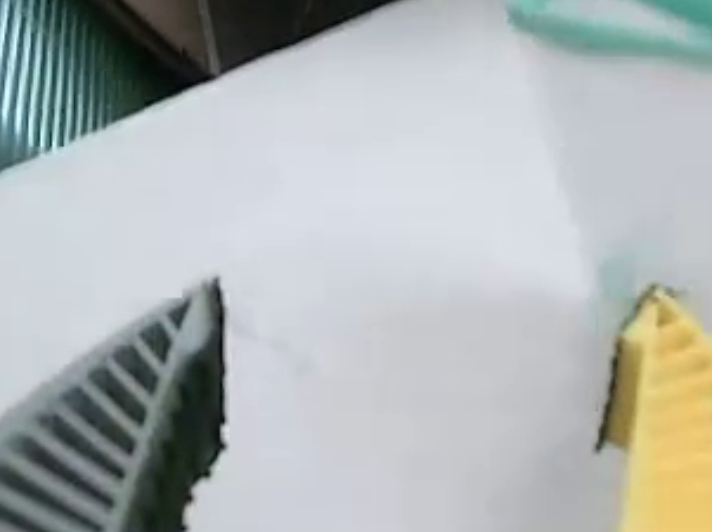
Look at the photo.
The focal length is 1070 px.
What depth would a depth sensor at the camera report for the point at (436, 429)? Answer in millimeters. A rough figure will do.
455
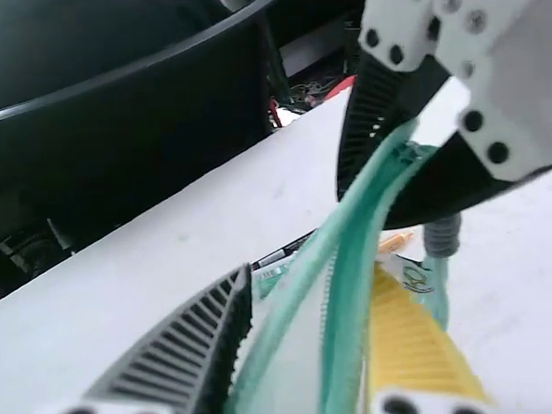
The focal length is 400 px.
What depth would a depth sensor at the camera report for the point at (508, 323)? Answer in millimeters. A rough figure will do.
291
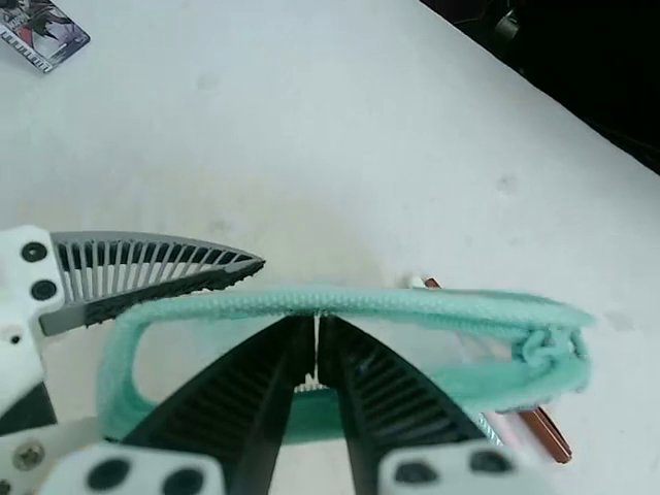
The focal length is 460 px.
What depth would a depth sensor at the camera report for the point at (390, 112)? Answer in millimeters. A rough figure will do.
390
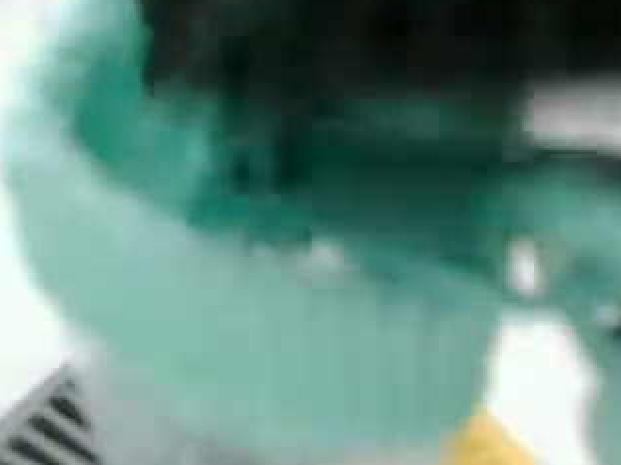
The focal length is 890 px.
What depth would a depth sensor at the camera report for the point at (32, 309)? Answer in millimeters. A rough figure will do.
319
